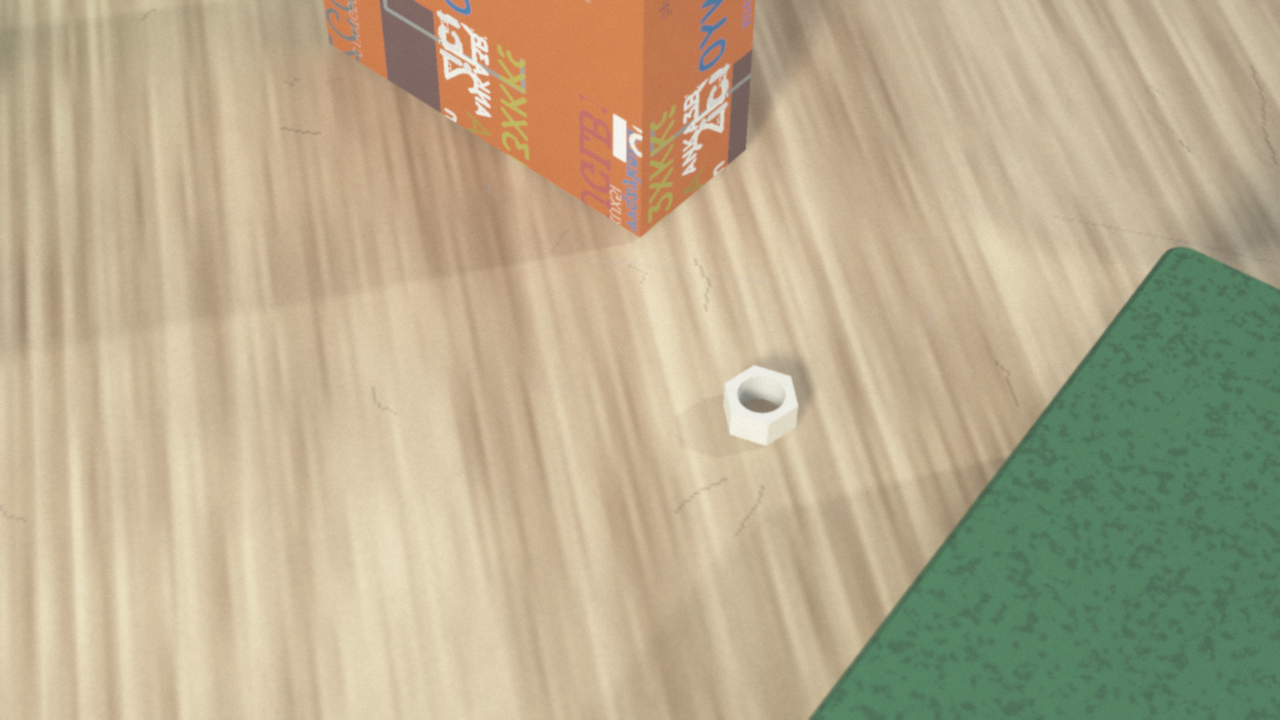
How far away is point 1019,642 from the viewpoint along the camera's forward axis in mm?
244

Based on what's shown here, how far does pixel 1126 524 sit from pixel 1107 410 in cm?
1.7

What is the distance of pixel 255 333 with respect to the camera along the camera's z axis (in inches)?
12.80

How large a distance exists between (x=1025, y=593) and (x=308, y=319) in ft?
0.41

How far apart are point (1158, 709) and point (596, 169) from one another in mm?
133

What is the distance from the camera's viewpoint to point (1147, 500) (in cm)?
25.8

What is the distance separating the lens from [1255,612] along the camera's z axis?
9.74 inches

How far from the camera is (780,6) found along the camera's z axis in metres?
0.38

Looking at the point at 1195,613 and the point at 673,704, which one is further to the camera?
the point at 673,704

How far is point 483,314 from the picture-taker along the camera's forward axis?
32.8cm

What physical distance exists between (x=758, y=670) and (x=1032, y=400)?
0.06 meters

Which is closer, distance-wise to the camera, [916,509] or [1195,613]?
[1195,613]

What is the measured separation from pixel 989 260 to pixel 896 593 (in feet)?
0.21

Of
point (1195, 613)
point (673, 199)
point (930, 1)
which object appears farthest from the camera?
point (930, 1)

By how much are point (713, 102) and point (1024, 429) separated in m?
0.07

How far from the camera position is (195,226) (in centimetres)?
33.9

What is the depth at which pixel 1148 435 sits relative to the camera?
0.867 feet

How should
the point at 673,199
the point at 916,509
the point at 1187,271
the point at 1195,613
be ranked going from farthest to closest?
the point at 673,199 > the point at 916,509 > the point at 1187,271 > the point at 1195,613

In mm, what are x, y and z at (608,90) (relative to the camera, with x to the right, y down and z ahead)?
(-5, -39, 320)

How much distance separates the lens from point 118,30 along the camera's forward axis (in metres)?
0.37

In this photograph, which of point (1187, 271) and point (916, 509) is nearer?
point (1187, 271)

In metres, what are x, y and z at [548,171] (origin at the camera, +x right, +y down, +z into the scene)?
(-0.014, -0.030, 0.344)

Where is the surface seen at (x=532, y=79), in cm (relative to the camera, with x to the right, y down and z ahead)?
(-1.6, -4.3, 33.2)
